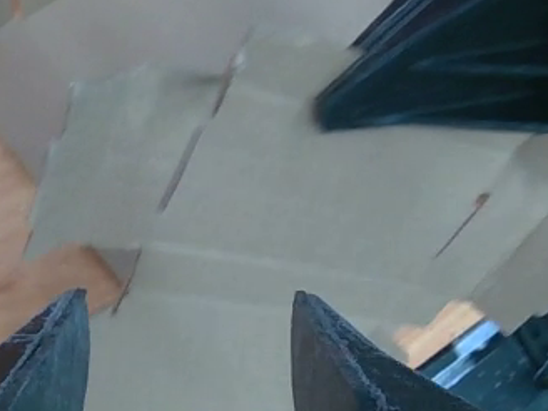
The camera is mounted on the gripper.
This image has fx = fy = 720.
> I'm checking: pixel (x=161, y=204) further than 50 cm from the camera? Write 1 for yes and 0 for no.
0
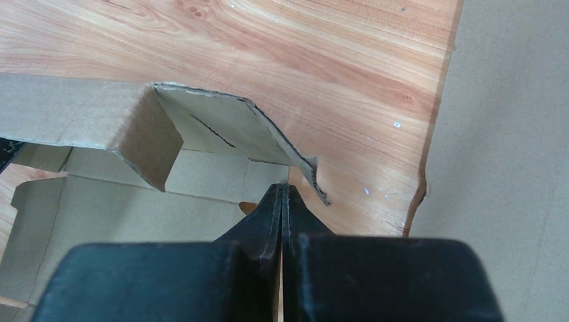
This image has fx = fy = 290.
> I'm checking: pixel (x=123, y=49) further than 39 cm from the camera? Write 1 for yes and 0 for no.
0
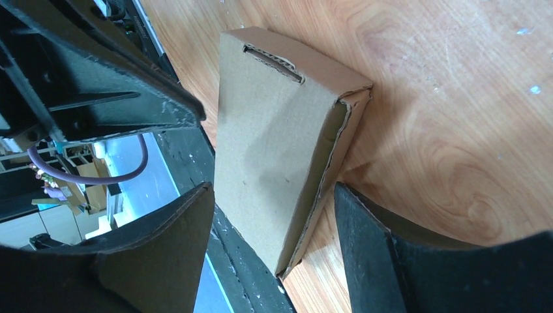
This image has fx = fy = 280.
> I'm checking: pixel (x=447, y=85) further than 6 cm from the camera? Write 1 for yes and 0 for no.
1
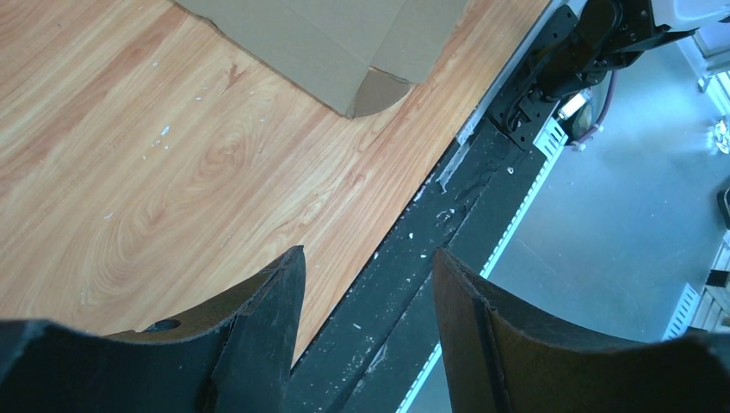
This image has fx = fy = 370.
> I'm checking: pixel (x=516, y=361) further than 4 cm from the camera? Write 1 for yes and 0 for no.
1
